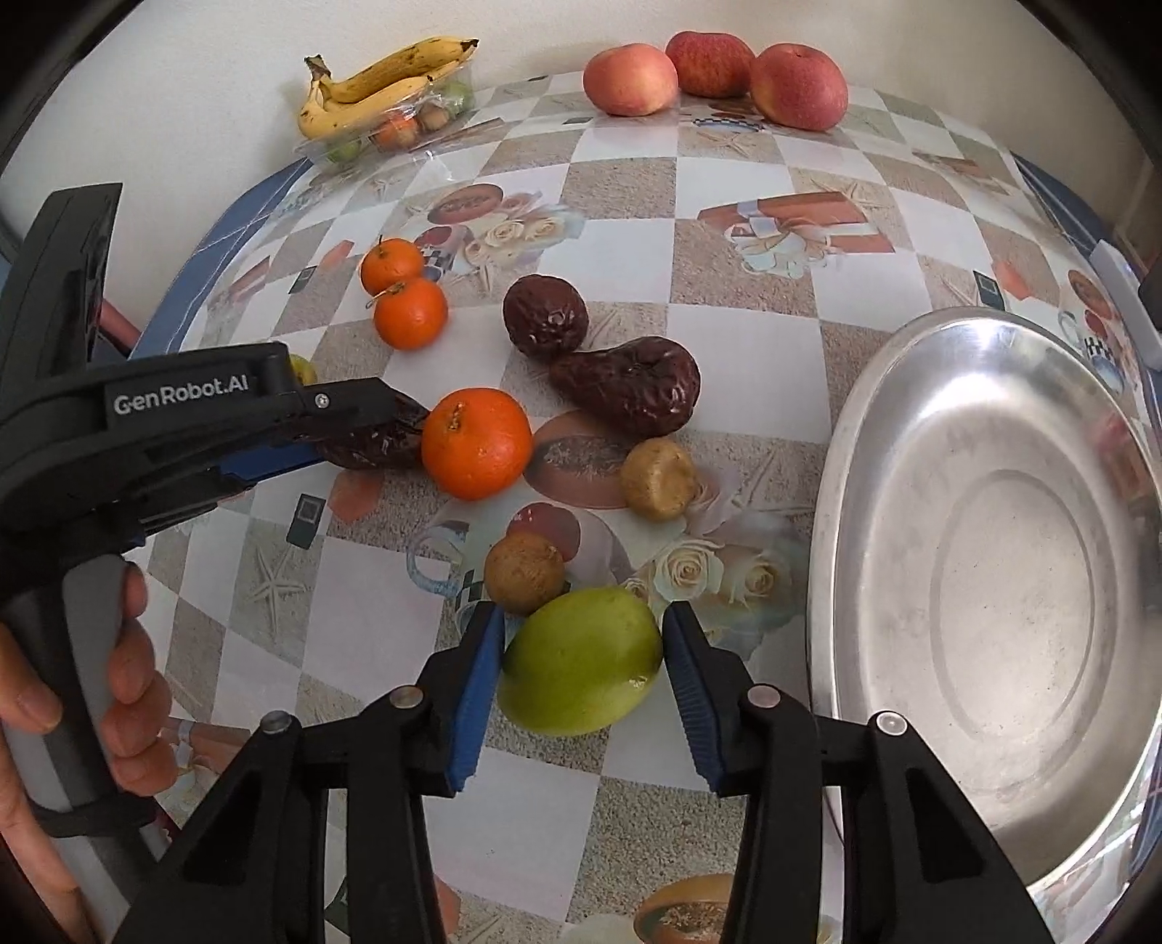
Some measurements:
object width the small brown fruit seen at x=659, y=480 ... 0.9 inches.
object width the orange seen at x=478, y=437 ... 1.5 inches.
